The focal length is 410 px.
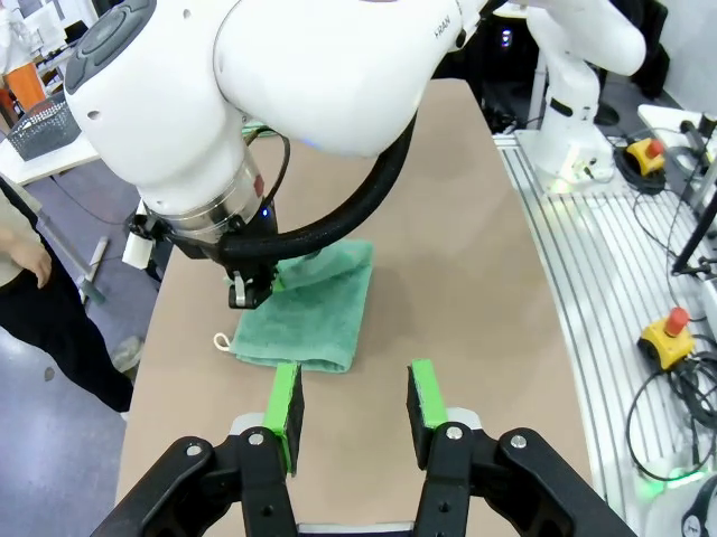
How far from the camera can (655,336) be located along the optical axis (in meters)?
0.534

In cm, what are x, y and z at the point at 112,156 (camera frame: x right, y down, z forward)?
(-14.3, -7.3, 20.4)

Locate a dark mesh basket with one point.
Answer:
(44, 124)

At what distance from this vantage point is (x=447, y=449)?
0.323 feet

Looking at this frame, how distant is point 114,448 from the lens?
1290 millimetres

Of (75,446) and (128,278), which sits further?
(128,278)

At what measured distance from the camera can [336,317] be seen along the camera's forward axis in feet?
1.723

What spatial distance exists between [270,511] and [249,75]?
0.644 ft

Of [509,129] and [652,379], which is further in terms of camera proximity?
[509,129]

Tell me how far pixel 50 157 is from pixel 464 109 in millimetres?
1240

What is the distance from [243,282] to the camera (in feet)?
1.212

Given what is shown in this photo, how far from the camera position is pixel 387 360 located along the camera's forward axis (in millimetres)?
496

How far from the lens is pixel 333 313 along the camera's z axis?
0.529 metres

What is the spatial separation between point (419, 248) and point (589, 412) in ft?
1.234

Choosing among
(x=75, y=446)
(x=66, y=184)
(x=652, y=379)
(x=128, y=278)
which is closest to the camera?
(x=652, y=379)

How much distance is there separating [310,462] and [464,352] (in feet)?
0.747

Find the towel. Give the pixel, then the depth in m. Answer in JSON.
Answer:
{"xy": [319, 319], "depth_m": 0.529}

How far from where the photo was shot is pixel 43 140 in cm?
99.5

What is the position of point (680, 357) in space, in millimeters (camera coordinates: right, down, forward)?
(544, 132, 515)
